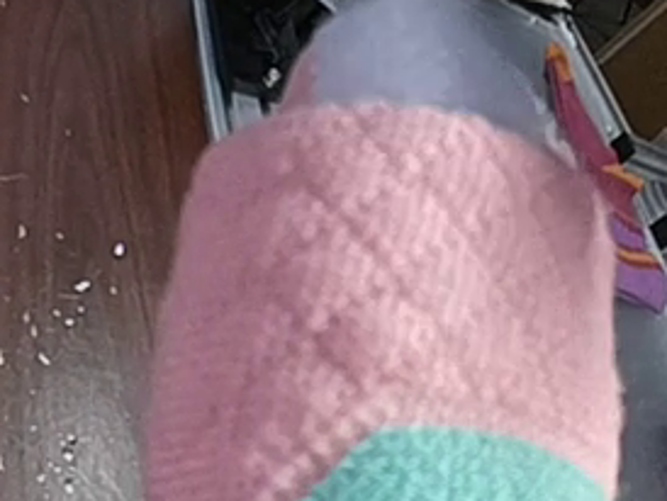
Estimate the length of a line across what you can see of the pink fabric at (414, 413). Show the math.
True size ≈ 4.4 cm
Edge pixels: (147, 427), (618, 403)
Size in the image = sqrt((618 - 147)^2 + (427 - 403)^2) = 472 px
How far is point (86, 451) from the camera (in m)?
0.340
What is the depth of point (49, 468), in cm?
32.4
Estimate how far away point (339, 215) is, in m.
0.071
